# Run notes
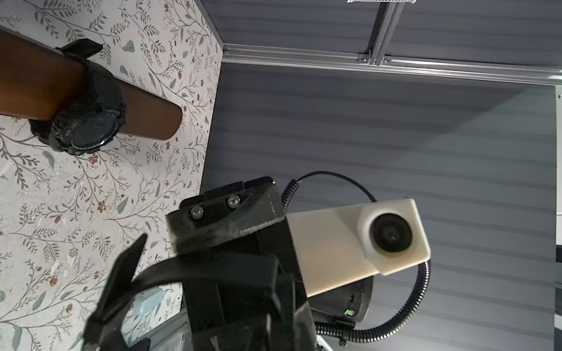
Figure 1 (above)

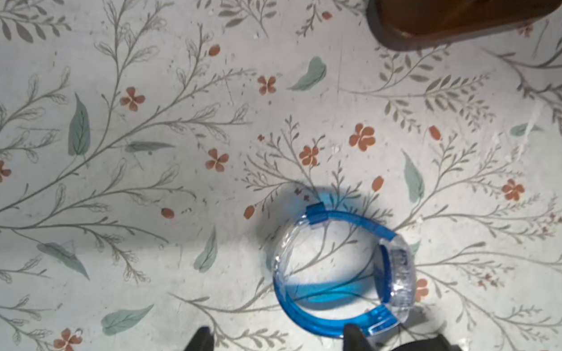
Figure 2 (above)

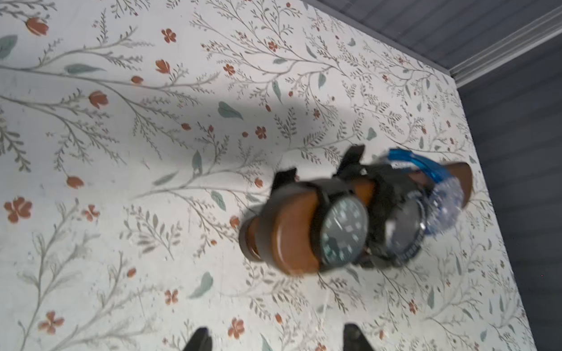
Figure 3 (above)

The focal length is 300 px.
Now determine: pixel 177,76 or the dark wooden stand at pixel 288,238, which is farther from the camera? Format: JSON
{"estimate": "pixel 177,76"}
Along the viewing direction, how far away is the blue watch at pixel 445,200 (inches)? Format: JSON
{"estimate_in": 9}
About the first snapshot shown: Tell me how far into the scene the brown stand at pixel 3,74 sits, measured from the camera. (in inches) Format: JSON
{"estimate_in": 6}
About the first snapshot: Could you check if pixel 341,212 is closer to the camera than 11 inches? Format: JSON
{"estimate": true}
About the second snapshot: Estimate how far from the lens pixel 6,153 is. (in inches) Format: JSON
{"estimate_in": 7}
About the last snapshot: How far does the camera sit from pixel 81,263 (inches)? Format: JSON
{"estimate_in": 9}
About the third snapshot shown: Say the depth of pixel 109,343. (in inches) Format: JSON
{"estimate_in": 9}
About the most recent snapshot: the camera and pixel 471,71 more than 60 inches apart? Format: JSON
{"estimate": false}
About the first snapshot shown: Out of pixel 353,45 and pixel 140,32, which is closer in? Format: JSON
{"estimate": "pixel 140,32"}
